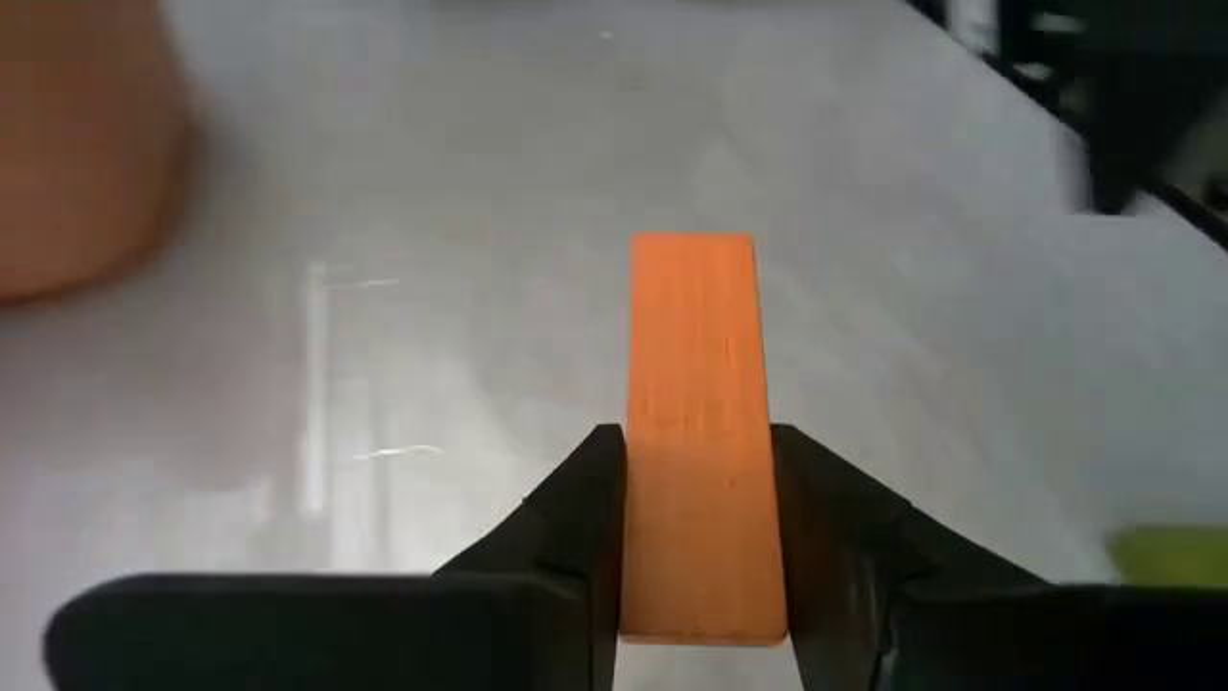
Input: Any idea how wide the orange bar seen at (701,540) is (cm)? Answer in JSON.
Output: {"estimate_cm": 2.3}
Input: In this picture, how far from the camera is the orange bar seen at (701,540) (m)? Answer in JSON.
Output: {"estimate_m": 0.090}
